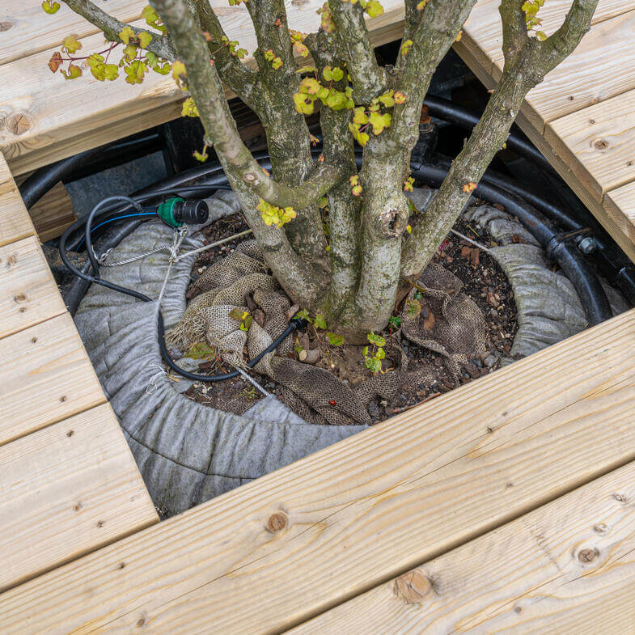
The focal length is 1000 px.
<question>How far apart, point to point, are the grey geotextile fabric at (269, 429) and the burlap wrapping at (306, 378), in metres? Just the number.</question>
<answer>0.10</answer>
